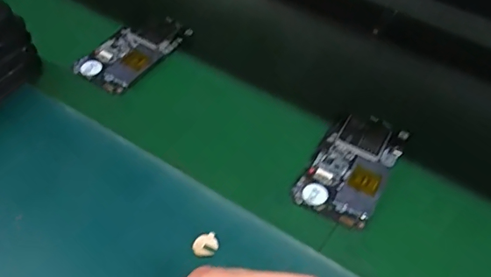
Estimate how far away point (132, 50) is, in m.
0.507
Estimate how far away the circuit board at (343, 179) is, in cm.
42.8
